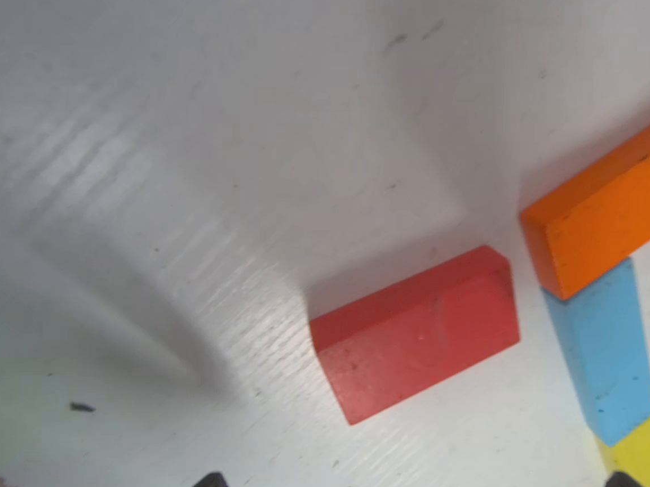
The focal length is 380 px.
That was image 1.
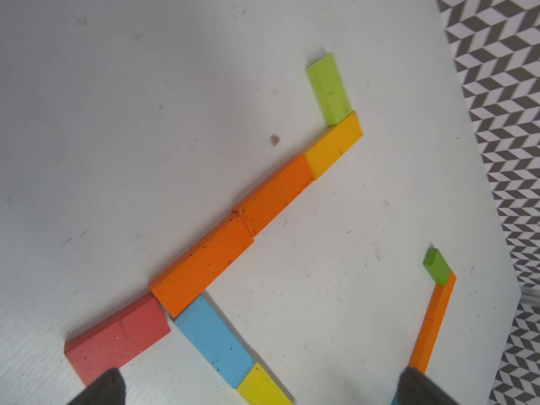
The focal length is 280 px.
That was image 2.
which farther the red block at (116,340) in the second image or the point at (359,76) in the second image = the point at (359,76) in the second image
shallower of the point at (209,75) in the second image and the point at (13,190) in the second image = the point at (13,190) in the second image
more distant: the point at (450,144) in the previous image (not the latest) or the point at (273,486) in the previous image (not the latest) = the point at (273,486) in the previous image (not the latest)
